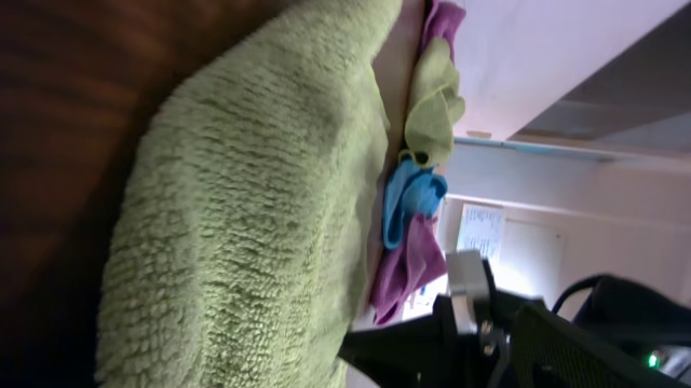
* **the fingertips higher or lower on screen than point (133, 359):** Higher
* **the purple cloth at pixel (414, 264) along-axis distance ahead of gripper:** 30.0 centimeters
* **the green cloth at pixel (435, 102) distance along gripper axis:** 39.2 centimeters
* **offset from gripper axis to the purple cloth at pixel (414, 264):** Right by 8.6 centimeters; down by 21.1 centimeters
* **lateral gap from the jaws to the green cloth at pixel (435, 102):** Right by 11.4 centimeters
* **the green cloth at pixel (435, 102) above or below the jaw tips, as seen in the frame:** Above
